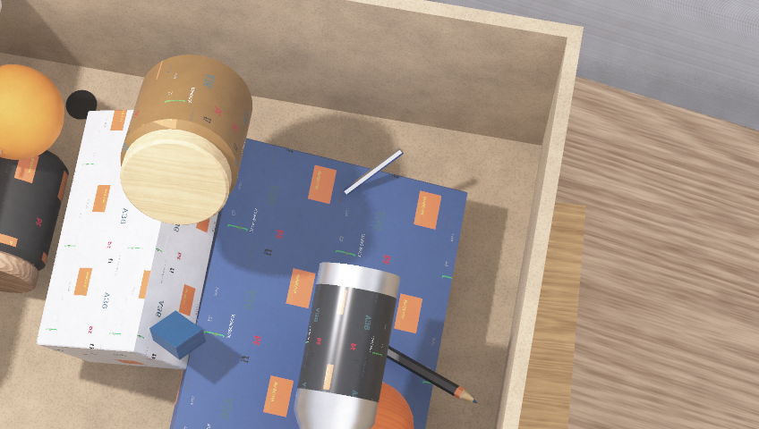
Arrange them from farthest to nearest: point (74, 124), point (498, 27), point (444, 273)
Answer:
point (74, 124) → point (444, 273) → point (498, 27)

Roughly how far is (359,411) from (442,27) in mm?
281

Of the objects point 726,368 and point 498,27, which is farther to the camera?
point 726,368

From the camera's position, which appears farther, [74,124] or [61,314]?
[74,124]

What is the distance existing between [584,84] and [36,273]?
0.470 metres

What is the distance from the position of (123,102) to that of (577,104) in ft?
1.223

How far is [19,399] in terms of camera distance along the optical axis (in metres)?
1.398

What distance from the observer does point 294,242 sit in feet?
4.448

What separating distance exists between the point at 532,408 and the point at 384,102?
26.9 cm

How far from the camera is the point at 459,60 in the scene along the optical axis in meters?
1.329

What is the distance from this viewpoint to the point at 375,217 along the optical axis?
1.374 meters

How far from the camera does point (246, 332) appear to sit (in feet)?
4.362

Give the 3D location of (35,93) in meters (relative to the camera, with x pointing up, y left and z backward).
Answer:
(0.089, 0.253, -1.324)

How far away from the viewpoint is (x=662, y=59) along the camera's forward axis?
174.2cm

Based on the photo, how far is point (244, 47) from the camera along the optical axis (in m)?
1.382

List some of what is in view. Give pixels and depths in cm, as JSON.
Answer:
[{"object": "coin", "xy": [81, 104], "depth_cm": 147.2}]

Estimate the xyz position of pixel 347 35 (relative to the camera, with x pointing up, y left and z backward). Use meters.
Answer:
(0.132, 0.023, -1.323)

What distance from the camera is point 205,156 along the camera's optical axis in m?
1.199
